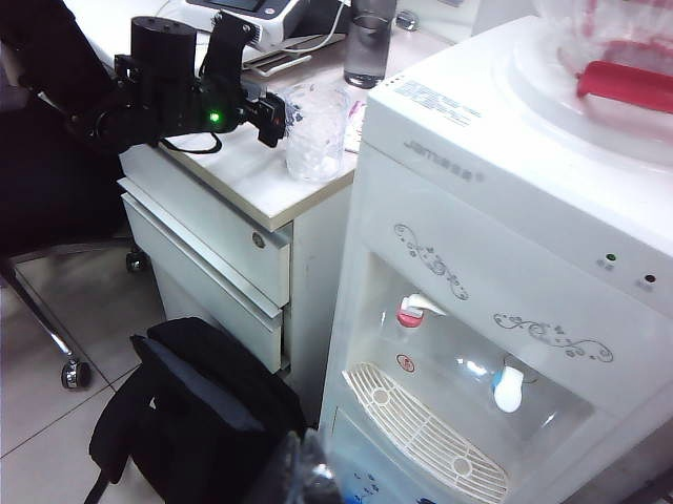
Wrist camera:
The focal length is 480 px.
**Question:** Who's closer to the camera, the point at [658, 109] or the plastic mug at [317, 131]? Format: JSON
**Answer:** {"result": "point at [658, 109]"}

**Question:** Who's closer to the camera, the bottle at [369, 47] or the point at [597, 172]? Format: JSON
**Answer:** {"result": "point at [597, 172]"}

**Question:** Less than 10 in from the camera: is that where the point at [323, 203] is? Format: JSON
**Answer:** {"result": false}

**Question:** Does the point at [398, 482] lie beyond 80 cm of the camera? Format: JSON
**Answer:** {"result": false}

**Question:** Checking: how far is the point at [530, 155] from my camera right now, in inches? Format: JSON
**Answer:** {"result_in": 12.7}

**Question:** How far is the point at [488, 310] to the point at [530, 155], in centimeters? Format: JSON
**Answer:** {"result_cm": 12.9}

